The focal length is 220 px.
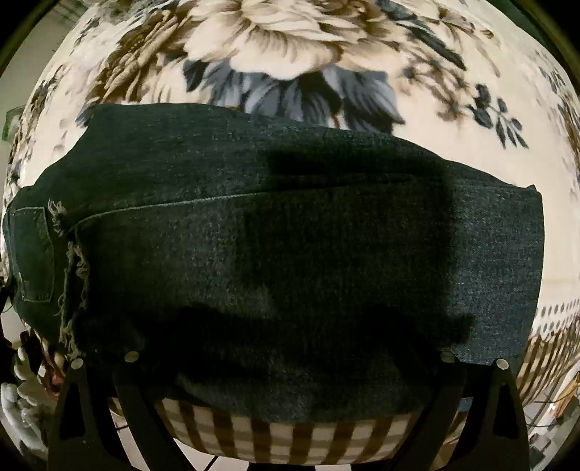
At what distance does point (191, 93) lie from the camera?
0.14 meters

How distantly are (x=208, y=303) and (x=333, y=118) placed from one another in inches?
5.59

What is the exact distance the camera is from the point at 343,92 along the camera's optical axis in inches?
5.06

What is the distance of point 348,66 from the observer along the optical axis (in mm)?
126

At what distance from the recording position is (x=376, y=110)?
0.13 metres

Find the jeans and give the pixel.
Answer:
[290,236]

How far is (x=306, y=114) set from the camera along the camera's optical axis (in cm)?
13.2

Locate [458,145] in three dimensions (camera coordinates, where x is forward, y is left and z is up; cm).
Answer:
(12.2, -13.2, 7.7)

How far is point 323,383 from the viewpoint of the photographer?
117 mm

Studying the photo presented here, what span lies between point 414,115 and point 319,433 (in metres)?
0.27

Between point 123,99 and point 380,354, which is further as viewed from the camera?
point 123,99

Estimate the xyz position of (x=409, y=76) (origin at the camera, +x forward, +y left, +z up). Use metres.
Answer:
(0.122, -0.098, 0.137)

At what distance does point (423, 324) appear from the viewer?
4.28 inches

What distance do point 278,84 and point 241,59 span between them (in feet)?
0.15

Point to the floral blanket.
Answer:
(276, 40)

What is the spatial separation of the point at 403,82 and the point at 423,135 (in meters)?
0.05

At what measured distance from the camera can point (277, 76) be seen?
0.13 metres
